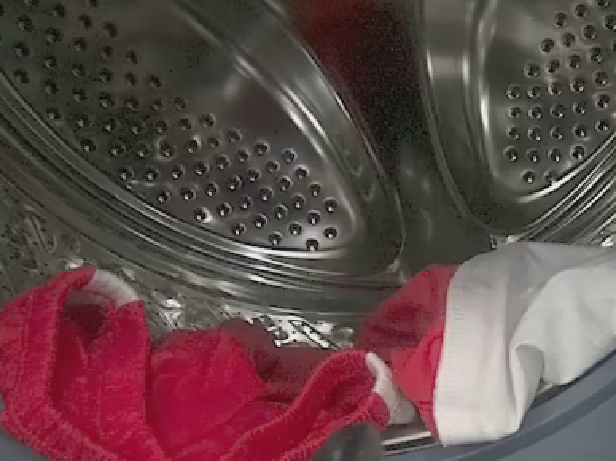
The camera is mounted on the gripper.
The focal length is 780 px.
What is the direct line distance between the spot at 508,7 and the drum at 148,80? A rough figure will do. Spell it out. Twenty-four centimetres
how far is the spot at 430,364 from the spot at 487,150 in real life
A rough figure will do. Spell it out. Twenty-seven centimetres
Depth-wise, how much farther is the drum at 148,80 than the spot at 430,364? A rough figure will do. Spell it out. Twenty-eight centimetres
Estimate how far from the lens the spot at 508,7 is. A rough figure will do. Spell it out. Forty-nine centimetres
